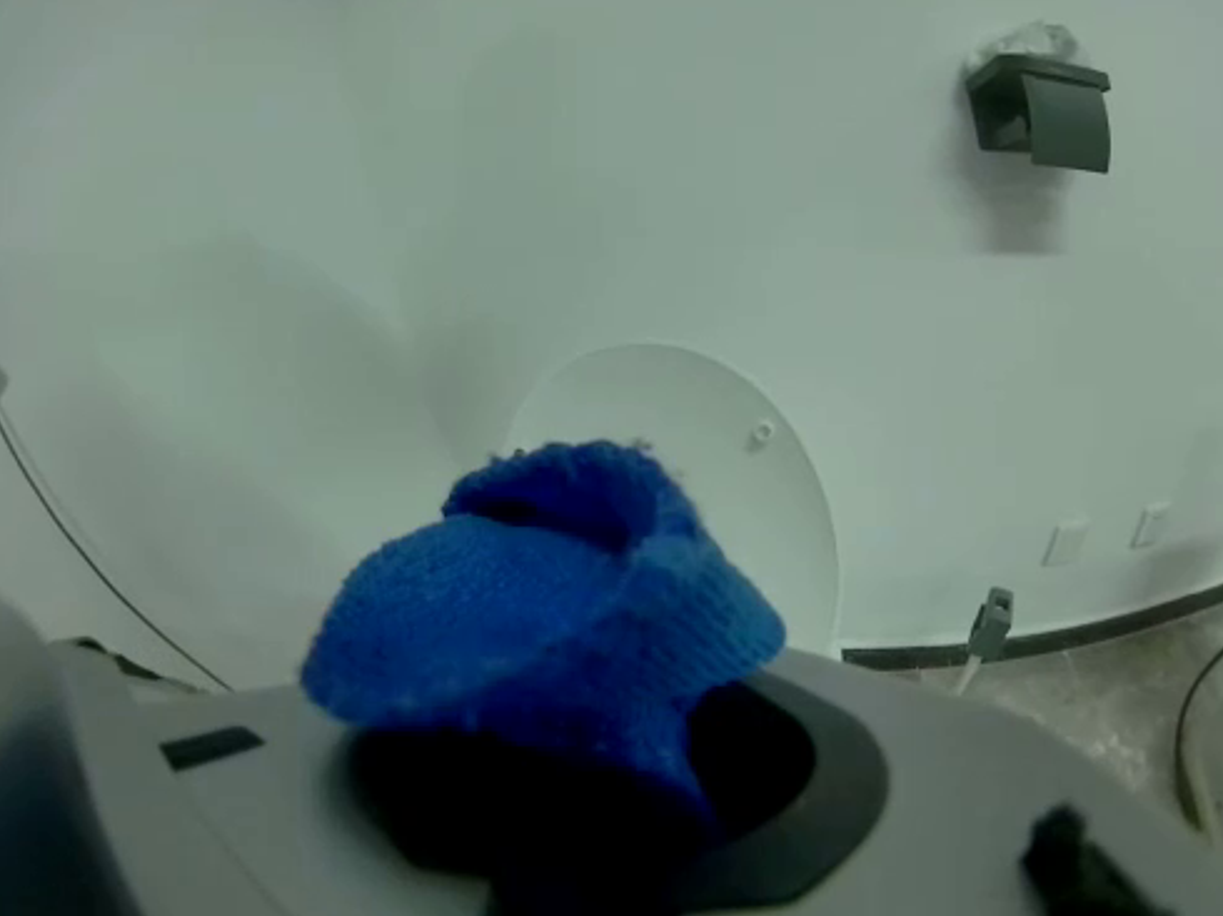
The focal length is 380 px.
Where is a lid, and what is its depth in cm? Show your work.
Position in the image: (700, 465)
Endpoints: (564, 367), (837, 561)
Span in pixels = √((837 − 564)² + (561 − 367)²) = 335 px
Actual span ≈ 30.0 cm
Distance = focal length × actual span / span in pixels = 380 × 30.0 / 335 = 34.0 cm
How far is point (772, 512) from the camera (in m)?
0.310
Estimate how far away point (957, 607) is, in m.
0.565
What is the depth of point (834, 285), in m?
0.452
